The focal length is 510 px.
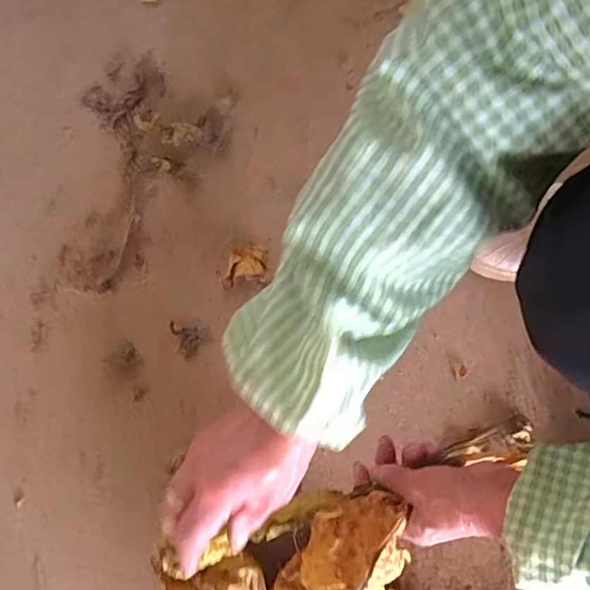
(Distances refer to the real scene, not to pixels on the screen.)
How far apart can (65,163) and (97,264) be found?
12.2 centimetres

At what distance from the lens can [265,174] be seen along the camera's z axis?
57.0 cm

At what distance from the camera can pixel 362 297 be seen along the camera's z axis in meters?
0.291

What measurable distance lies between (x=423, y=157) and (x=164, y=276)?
337mm

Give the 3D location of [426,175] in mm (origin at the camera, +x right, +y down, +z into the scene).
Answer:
(64, -56, 262)

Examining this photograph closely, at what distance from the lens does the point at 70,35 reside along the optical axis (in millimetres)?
626

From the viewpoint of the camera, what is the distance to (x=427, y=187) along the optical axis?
26.4 centimetres

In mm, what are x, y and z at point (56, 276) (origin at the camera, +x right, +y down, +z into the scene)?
(-242, -15, 525)

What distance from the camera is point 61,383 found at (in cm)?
48.6

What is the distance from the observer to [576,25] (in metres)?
0.208

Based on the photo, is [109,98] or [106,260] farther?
[109,98]

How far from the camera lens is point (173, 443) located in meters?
0.477

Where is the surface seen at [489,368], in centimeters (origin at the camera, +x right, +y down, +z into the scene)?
(19.7, 7.7, 51.3)

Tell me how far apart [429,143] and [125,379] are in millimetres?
358

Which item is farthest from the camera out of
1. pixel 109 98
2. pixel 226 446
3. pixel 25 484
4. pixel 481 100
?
pixel 109 98

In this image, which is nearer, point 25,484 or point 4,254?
point 25,484

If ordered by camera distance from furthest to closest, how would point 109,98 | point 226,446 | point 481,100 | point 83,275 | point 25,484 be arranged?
1. point 109,98
2. point 83,275
3. point 25,484
4. point 226,446
5. point 481,100

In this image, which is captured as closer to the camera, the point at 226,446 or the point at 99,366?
the point at 226,446

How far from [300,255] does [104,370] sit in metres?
0.281

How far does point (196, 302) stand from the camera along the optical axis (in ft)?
1.716

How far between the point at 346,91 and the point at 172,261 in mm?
266

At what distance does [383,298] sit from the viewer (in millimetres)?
290

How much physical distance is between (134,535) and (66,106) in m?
0.463
